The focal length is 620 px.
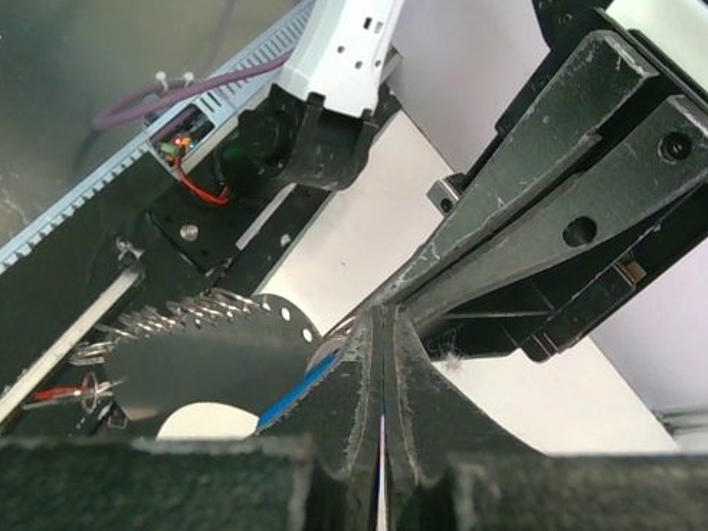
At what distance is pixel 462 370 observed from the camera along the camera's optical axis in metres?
0.695

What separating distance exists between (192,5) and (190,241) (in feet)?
0.790

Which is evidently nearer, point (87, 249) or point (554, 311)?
point (554, 311)

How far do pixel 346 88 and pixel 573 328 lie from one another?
0.981 feet

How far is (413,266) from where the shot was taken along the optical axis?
6.89 inches

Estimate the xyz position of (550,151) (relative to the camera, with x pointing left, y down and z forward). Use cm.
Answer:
(-5.5, -3.2, 16.9)

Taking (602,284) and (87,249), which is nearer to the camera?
(602,284)

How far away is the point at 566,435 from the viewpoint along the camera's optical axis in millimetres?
780

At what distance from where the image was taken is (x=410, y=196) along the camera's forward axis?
724mm

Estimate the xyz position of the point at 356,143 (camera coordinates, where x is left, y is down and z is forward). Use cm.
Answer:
(-0.3, -9.5, 48.1)

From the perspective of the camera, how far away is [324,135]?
463 mm

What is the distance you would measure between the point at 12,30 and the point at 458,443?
531 millimetres

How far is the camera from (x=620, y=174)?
0.162m

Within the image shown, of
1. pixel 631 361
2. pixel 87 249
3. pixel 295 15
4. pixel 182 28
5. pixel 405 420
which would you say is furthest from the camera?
pixel 631 361

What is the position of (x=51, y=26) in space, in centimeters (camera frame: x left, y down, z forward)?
(24.1, -19.1, 50.2)

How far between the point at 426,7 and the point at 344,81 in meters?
0.326

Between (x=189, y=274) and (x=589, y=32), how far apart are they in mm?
409

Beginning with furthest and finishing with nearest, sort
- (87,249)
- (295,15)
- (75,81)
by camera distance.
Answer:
(295,15) > (75,81) > (87,249)

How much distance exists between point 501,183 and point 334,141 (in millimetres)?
312

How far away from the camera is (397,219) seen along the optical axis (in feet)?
2.293

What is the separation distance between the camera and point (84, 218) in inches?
18.84

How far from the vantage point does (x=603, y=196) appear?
16.3 centimetres

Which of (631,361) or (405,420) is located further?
(631,361)
